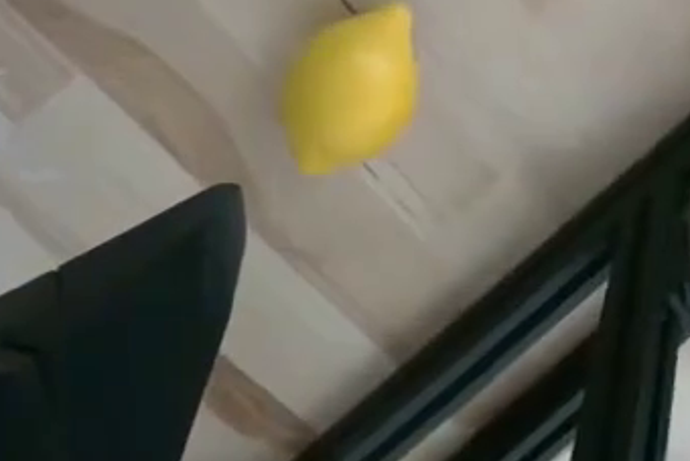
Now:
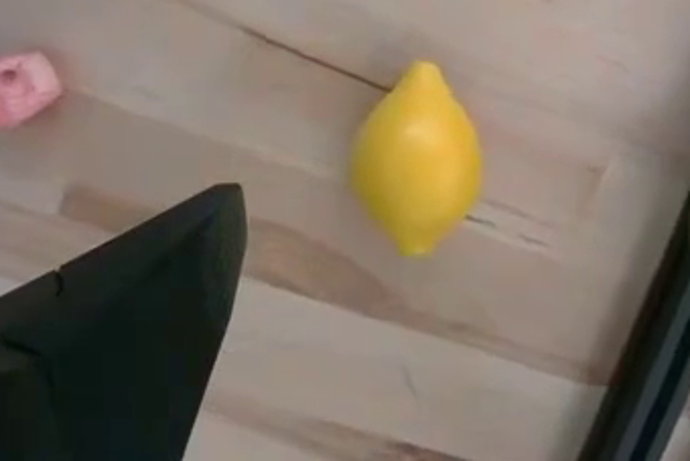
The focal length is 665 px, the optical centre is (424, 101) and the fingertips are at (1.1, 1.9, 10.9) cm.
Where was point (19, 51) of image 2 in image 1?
out of view
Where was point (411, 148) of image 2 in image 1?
[356, 74]
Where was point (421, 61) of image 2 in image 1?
[398, 3]
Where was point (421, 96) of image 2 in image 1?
[384, 34]
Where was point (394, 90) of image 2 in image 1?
[362, 16]
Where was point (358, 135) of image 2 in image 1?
[310, 39]
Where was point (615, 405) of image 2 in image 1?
[399, 386]
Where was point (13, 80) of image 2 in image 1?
out of view
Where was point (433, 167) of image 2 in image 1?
[367, 101]
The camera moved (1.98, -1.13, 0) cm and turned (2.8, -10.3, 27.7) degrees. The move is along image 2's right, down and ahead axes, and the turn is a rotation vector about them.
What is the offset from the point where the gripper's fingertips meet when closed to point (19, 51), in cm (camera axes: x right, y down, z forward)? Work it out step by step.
Same point in image 1: out of view, so can't triangulate
Estimated depth ≈ 22.1 cm
Right of the camera = (x − centre x) × depth ÷ focal length = (19 − 424) × 22.1 ÷ 665 = -13.5 cm
Down from the camera = (y − centre y) × depth ÷ focal length = (51 − 101) × 22.1 ÷ 665 = -1.7 cm
From the fingertips = (right, down, depth) − fingertips = (-13.5, -1.7, 22.1) − (1.1, 1.9, 10.9) = (-14.6, -3.6, 11.2) cm
Is that point where the fingertips would close? no
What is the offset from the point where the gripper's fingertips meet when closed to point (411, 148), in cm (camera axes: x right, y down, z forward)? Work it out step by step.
Same point in image 1: (356, 74)
Lens distortion: small
Corrected for the turn = (356, 74) rotated by (-2.8, 10.3, -27.7) degrees = (474, 112)
Parallax in x = 474 − 411 = 63 px
Pixels from centre = 474 − 424 = 50 px
Depth = (focal length × move right − pixels from centre × move ahead) ÷ parallax = (665 × 1.98 − 50 × 0) ÷ 63 = (1316.7 − 0) ÷ 63 = 1316.7 ÷ 63 = 20.9 cm
Right of the camera = (x − centre x) × depth ÷ focal length = (411 − 424) × 20.9 ÷ 665 = -0.4 cm
Down from the camera = (y − centre y) × depth ÷ focal length = (148 − 101) × 20.9 ÷ 665 = 1.5 cm
From the fingertips = (right, down, depth) − fingertips = (-0.4, 1.5, 20.9) − (1.1, 1.9, 10.9) = (-1.5, -0.4, 10.0) cm
Is that point where the fingertips would close? no
